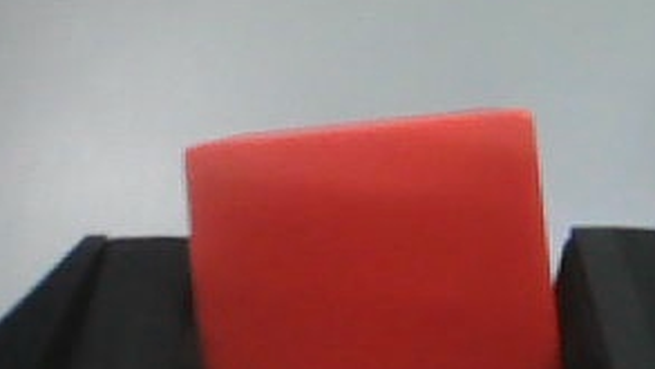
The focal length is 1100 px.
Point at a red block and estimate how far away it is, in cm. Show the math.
Pixel: (378, 327)
Edges: (199, 323), (551, 287)
Apparent size = sqrt((551 - 199)^2 + (323 - 287)^2) = 354 px
Real size ≈ 3.6 cm
Distance from the camera = focal length * real size / apparent size = 1100 * 3.6 / 354 = 11.2 cm
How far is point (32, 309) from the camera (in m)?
0.110
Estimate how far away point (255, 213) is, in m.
0.113
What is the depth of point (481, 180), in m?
0.117
